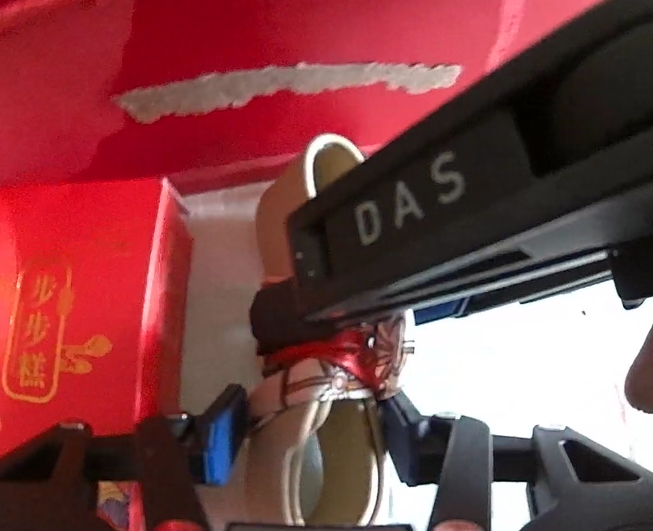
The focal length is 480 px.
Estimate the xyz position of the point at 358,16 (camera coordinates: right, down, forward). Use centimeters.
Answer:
(0.9, -7.1, 12.2)

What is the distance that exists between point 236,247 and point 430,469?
122mm

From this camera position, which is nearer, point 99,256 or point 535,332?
point 99,256

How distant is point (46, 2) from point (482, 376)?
0.193 meters

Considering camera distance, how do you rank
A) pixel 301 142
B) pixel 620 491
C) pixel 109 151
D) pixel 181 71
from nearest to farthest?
pixel 620 491 < pixel 181 71 < pixel 109 151 < pixel 301 142

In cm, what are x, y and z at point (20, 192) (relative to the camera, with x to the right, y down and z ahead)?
(-11.5, -2.8, 15.1)

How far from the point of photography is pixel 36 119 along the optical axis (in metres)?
0.125

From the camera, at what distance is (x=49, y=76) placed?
0.111 metres

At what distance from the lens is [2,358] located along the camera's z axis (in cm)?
13.0

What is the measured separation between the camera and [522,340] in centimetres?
18.7

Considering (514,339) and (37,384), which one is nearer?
(37,384)

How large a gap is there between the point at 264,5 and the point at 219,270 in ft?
0.357

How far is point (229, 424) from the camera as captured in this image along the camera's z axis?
116 millimetres

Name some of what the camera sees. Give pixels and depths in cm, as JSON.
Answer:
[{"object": "large open-topped red cardboard box", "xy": [280, 65], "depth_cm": 13.4}]

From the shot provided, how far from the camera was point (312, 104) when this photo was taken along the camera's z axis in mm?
155

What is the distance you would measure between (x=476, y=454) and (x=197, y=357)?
0.120 metres

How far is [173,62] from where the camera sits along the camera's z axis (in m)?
0.122

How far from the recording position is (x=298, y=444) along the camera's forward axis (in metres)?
0.116
